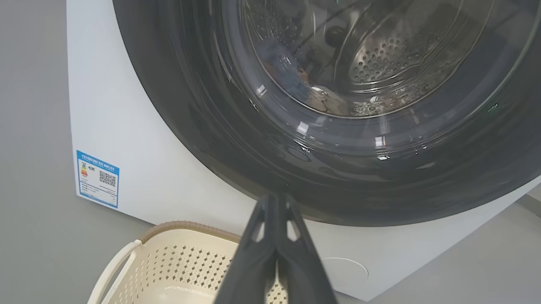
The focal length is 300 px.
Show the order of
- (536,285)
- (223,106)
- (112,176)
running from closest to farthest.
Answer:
(223,106) < (112,176) < (536,285)

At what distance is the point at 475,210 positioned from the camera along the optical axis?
377mm

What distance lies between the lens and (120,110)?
376 mm

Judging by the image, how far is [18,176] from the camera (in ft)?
1.691

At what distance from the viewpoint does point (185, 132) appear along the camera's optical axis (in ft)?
1.116

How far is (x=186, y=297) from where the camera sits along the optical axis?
0.479 meters

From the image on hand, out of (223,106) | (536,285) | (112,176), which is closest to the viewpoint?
(223,106)

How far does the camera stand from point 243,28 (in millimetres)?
308

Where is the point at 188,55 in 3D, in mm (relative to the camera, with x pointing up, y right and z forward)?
(96, -81, 295)

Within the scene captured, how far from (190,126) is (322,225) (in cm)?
24.7

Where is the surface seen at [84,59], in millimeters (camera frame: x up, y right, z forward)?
(106, -213, 341)

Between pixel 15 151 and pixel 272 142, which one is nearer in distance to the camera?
pixel 272 142

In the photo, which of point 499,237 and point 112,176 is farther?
point 499,237

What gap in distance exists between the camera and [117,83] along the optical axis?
0.351 m

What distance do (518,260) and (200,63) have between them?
1.150 m

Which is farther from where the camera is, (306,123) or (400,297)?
(400,297)

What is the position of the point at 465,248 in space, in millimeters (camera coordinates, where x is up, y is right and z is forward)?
(-288, 577, 835)

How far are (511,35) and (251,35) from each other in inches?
10.02

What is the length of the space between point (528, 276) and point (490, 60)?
0.958m

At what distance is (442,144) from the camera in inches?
12.55

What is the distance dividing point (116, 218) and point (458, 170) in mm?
532

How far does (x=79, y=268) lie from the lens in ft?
1.466

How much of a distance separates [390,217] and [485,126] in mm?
146
